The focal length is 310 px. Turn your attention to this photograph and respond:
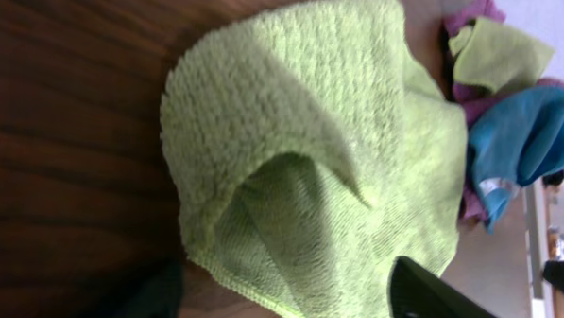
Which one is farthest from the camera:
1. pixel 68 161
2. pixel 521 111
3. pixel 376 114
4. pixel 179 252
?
pixel 521 111

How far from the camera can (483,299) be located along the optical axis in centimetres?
38.8

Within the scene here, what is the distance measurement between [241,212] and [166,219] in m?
0.027

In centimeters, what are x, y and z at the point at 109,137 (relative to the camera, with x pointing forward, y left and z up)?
(8.9, 5.0, 0.6)

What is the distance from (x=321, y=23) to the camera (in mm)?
129

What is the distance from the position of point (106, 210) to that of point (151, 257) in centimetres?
2.0

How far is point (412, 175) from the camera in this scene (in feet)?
0.704

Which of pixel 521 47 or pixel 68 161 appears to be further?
pixel 521 47

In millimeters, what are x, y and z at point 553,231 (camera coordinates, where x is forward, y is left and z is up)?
(938, -843, -225)

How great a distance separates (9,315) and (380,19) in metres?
0.174

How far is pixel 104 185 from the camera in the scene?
8.7 centimetres

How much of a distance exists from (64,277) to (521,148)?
0.401m

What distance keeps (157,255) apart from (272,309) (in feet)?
0.172

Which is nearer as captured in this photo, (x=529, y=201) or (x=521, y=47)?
(x=521, y=47)

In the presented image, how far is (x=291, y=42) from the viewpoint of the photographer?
0.391ft

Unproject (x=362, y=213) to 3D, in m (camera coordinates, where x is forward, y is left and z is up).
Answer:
(0.164, -0.043, -0.029)

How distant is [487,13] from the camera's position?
34.3 cm

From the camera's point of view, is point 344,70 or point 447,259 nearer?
point 344,70

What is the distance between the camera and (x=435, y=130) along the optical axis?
220 mm

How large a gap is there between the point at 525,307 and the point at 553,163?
47.9 centimetres

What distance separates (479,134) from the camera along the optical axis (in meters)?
0.290

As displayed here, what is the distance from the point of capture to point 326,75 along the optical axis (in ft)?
0.426

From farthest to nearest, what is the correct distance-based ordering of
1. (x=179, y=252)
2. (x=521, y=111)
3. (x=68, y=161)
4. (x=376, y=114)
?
(x=521, y=111) → (x=376, y=114) → (x=179, y=252) → (x=68, y=161)
